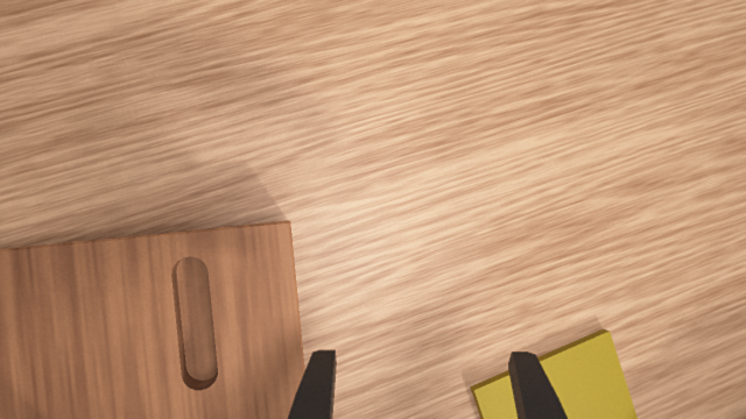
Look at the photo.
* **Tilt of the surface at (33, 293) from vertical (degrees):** 90
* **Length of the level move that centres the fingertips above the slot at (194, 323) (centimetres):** 5
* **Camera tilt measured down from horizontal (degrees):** 79
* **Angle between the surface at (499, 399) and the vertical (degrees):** 90
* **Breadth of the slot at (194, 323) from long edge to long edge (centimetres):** 1
